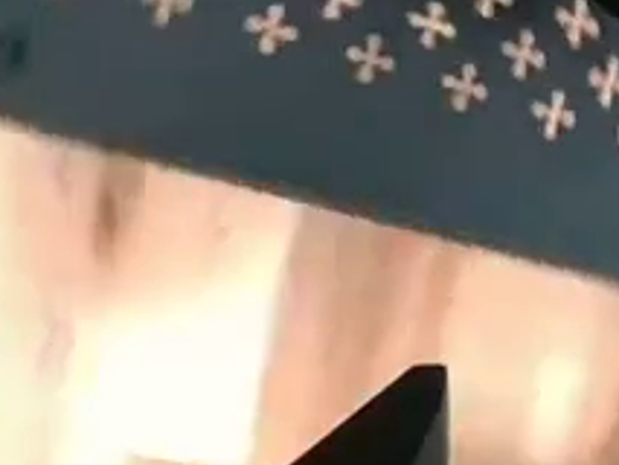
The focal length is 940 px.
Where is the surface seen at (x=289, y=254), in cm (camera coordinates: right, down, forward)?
(-0.5, 0.7, 29.0)

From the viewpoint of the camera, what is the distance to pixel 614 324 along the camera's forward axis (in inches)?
11.80

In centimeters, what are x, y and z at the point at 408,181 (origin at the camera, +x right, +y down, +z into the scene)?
(1.6, -0.8, 15.2)

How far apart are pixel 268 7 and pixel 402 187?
0.113ft

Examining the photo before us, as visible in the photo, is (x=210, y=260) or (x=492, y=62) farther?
(x=210, y=260)

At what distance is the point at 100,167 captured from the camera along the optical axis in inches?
11.18

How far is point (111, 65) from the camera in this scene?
0.147 m

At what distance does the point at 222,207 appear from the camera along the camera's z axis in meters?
0.287

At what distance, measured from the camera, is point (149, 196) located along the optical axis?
0.286 metres

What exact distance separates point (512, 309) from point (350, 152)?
0.162 m

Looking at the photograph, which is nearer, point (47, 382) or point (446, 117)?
point (446, 117)

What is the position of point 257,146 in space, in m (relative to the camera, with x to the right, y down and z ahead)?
(-0.007, -0.013, 0.149)

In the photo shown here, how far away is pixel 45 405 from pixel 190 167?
0.525ft

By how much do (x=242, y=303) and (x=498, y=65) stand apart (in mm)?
154

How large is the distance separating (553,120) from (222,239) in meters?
0.151

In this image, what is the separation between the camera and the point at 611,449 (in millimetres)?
302

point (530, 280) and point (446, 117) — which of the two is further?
point (530, 280)

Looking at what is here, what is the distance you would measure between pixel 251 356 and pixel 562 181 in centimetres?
15.5

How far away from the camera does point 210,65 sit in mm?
148

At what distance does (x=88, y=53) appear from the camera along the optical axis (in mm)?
147

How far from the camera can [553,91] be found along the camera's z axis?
0.502ft
